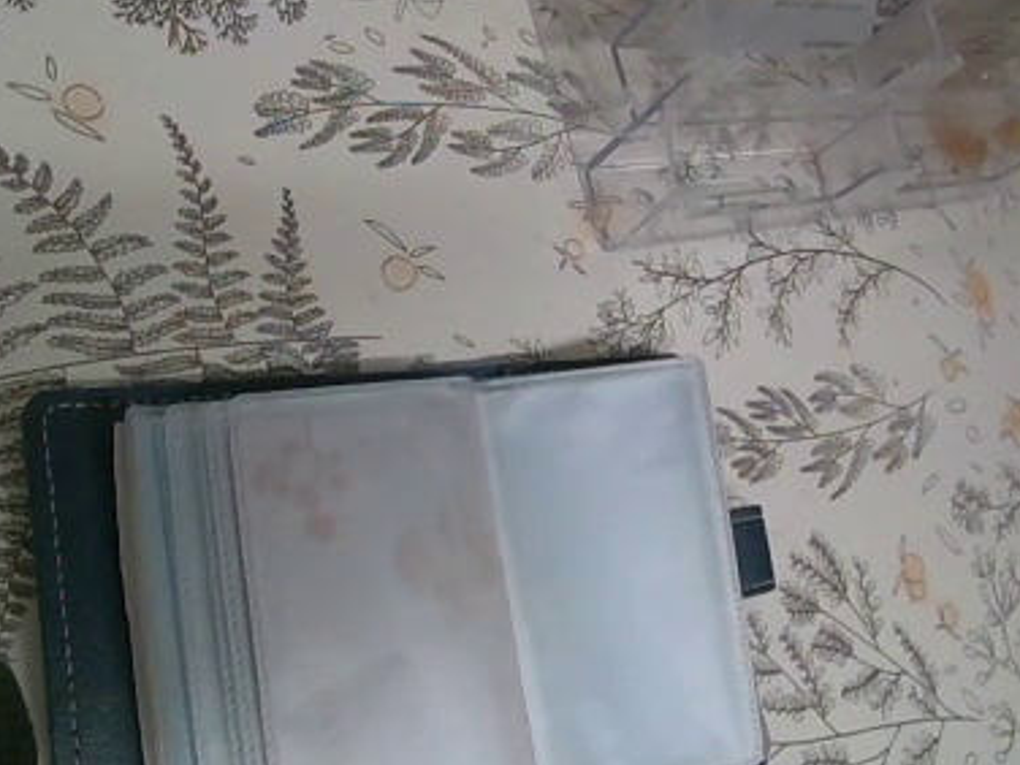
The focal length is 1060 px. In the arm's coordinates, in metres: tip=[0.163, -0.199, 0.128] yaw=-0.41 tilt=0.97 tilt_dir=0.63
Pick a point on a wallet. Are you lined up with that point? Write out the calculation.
Wallet: pixel (429, 671)
Going straight down, the gripper lands at: (160, 703)
Gap right in the picture ≈ 0.050 m
Gap up in the picture ≈ 0.005 m
Picture right, in the arm's axes = (cos(yaw), sin(yaw)) = (cos(-0.41), sin(-0.41)) = (0.917, -0.399)
Picture up, in the arm's axes = (-sin(yaw), cos(yaw)) = (0.399, 0.917)
Move = gap right × picture right + gap up × picture up = 0.050 × (0.917, -0.399) + 0.005 × (0.399, 0.917) = (0.048, -0.015) m
New position = tip + move = (0.163, -0.199) + (0.048, -0.015) = (0.211, -0.214) m
Distance to move = √(0.048² + (-0.015)²) = 0.050 m
Lined up (within 0.02 m)? 0.050 ≥ 0.02, so no
